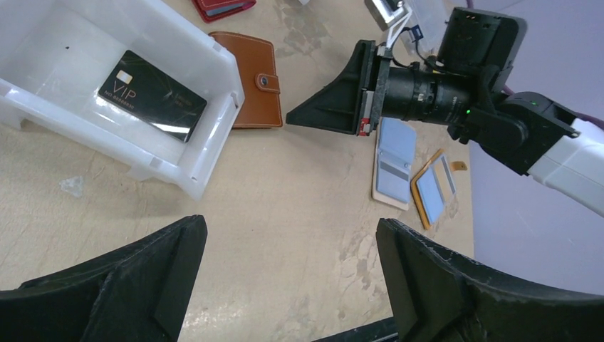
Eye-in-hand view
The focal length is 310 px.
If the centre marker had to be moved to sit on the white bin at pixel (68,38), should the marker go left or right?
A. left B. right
A

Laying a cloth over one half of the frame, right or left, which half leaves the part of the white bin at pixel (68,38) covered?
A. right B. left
B

